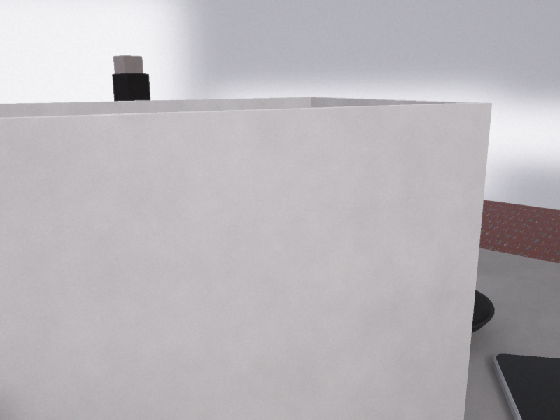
The spot at pixel <194, 387> is at a depth of 9.8 inches.
The depth of the spot at pixel <450, 407> is 13.5 inches.
As for the spot at pixel <497, 262> and the spot at pixel <124, 392>, the farther away is the spot at pixel <497, 262>.
